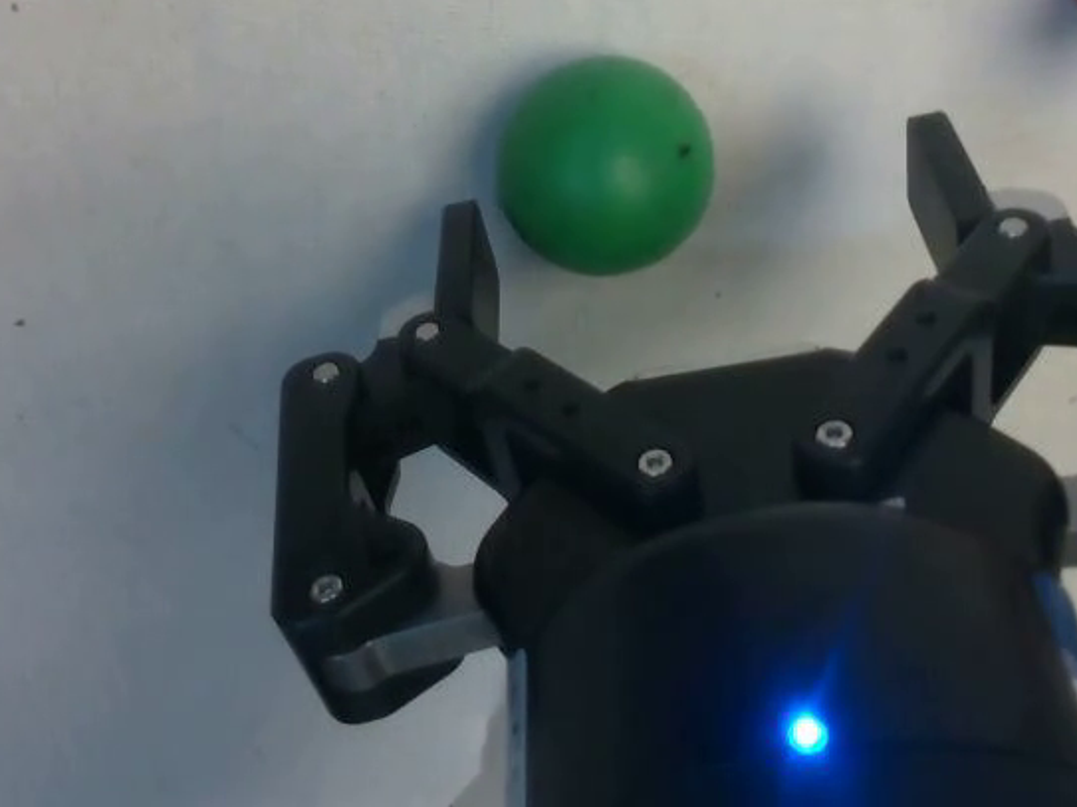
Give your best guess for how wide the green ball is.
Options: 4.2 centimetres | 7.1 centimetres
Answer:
4.2 centimetres
